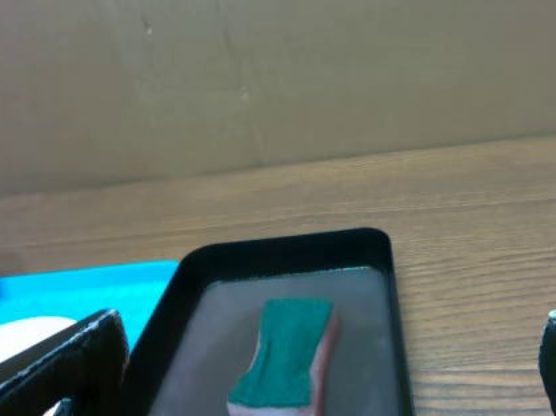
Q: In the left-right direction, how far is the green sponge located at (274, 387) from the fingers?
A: Roughly 3.6 centimetres left.
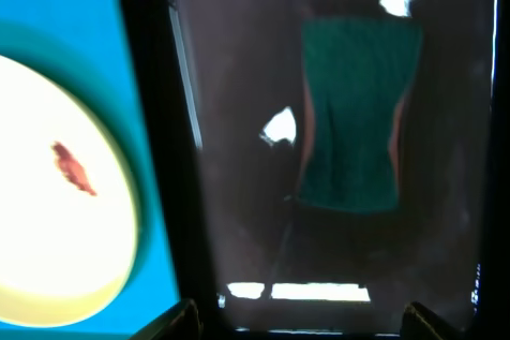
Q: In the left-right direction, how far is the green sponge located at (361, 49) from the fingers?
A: Roughly 2.9 centimetres right.
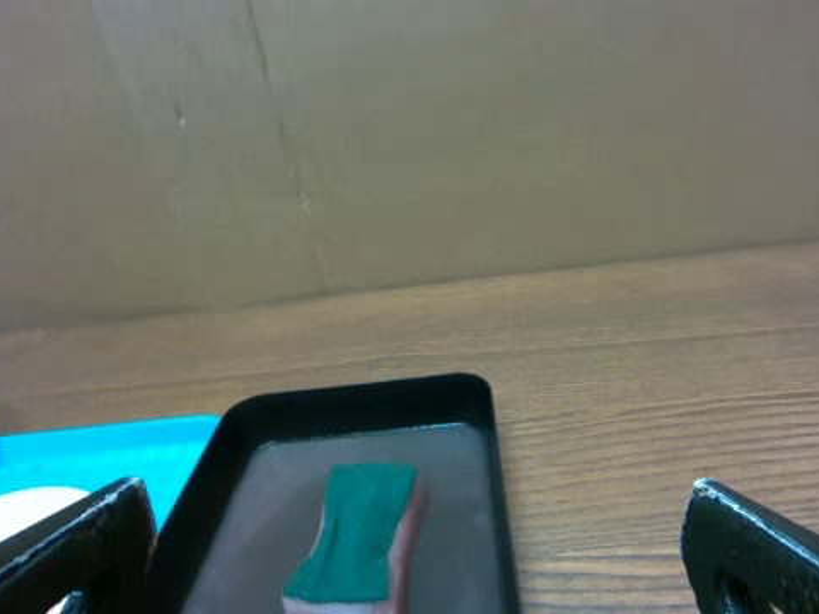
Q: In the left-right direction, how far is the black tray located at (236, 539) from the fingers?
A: Roughly 10.9 centimetres left.
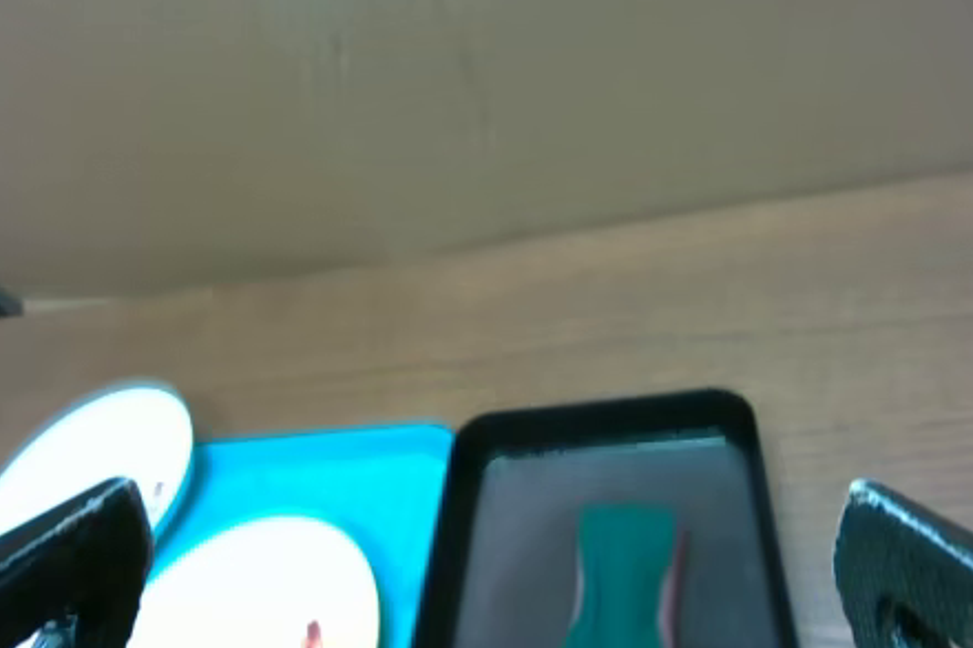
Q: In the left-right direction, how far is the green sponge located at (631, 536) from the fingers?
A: Roughly 7.5 centimetres right.
